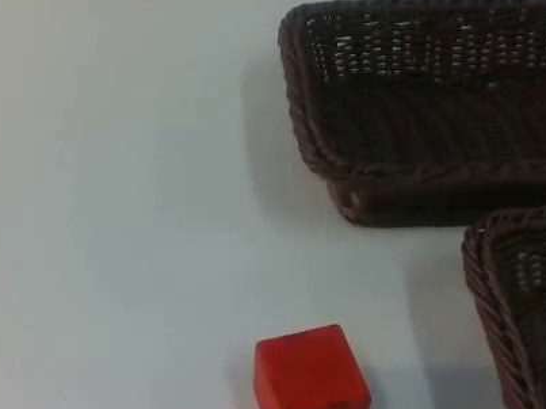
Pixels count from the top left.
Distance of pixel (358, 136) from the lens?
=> 610 millimetres.
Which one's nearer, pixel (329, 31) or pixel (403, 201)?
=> Pixel (403, 201).
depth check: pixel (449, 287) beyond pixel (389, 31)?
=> No.
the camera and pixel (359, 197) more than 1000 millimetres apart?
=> No.
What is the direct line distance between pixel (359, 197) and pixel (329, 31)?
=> 157 millimetres.
